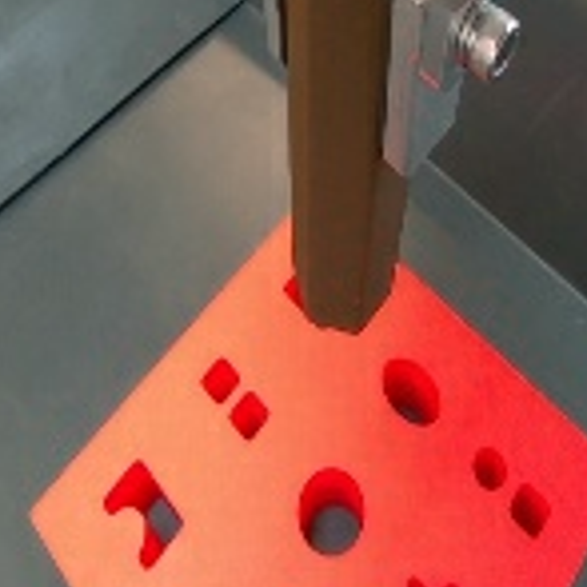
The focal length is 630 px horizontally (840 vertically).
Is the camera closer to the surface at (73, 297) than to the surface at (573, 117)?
no
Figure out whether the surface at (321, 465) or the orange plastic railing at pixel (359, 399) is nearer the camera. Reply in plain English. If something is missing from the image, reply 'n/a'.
n/a
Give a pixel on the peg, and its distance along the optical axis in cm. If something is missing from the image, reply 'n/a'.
(345, 137), 13.9cm
